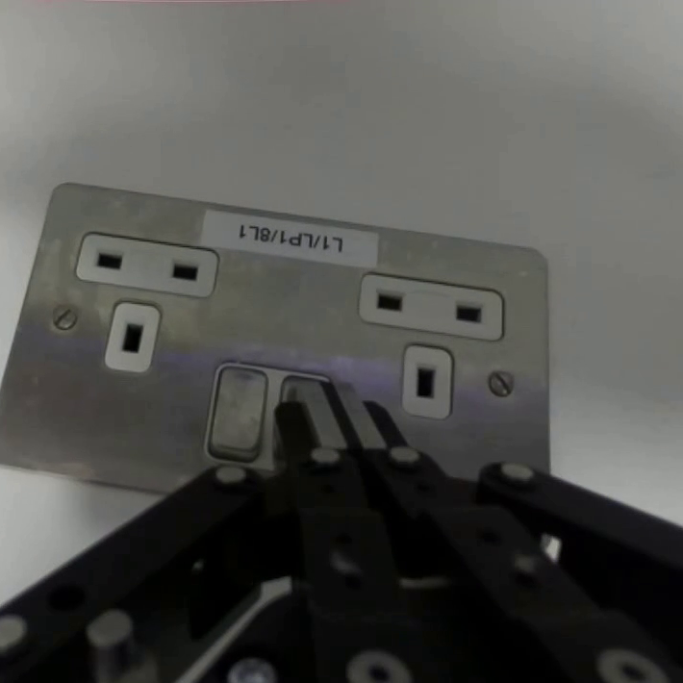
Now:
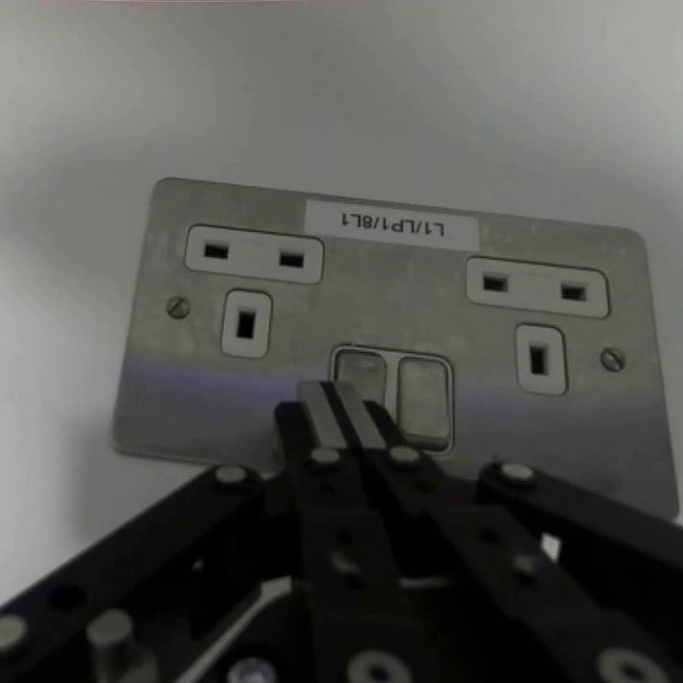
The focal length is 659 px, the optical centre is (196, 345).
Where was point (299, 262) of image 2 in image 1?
[192, 274]
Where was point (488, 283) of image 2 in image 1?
[382, 301]
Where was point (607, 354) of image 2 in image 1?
[495, 378]
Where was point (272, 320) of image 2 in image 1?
[159, 334]
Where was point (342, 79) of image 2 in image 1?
[255, 83]
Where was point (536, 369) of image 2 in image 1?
[422, 392]
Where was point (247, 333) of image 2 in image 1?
[133, 347]
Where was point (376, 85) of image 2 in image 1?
[289, 90]
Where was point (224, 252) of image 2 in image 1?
[117, 262]
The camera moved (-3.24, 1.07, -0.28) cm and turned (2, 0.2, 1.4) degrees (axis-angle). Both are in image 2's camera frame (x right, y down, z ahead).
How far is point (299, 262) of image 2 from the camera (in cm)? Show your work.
Match in image 1: (192, 274)
Lens distortion: small
Without the rotation = (192, 274) rotated by (-2, -0.2, -1.4) degrees = (188, 297)
Parallax in x = 188 - 299 = -111 px
Pixels from centre = 188 - 196 = -8 px
Depth = (focal length × move right - pixels from centre × move ahead) / parallax = (659 × (-3.24) - (-8) × (-0.28)) / (-111) = (-2135.16 - 2.24) / (-111) = -2137.4 / (-111) = 19.3 cm
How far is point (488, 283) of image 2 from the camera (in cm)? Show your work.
Match in image 1: (382, 301)
Lens distortion: small
Without the rotation = (382, 301) rotated by (-2, -0.2, -1.4) degrees = (378, 320)
Parallax in x = 378 - 488 = -110 px
Pixels from centre = 378 - 196 = 182 px
Depth = (focal length × move right - pixels from centre × move ahead) / parallax = (659 × (-3.24) - 182 × (-0.28)) / (-110) = (-2135.16 - (-50.96)) / (-110) = -2084.2 / (-110) = 18.9 cm
